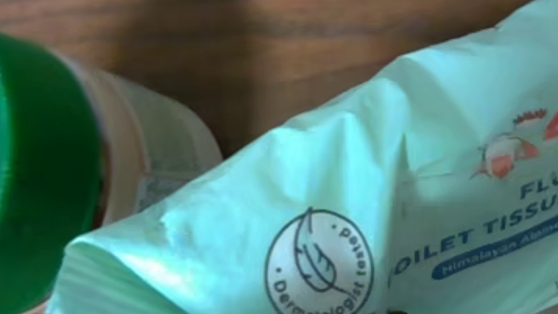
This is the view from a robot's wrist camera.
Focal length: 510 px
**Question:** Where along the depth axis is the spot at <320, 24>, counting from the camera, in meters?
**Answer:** Approximately 0.16 meters

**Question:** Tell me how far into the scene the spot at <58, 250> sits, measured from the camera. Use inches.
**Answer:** Approximately 4 inches

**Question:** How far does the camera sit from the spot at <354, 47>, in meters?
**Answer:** Approximately 0.16 meters

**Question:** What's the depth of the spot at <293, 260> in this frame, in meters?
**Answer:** Approximately 0.06 meters

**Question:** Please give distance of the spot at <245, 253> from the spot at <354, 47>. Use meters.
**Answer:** Approximately 0.11 meters

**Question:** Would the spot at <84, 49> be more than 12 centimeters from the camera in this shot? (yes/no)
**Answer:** Yes

